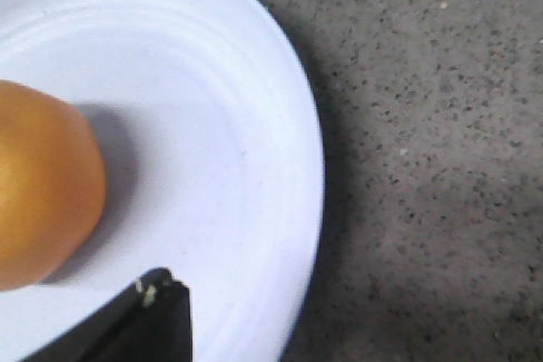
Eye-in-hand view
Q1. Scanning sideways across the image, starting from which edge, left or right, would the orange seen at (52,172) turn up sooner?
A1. left

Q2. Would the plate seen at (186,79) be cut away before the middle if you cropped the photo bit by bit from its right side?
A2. no

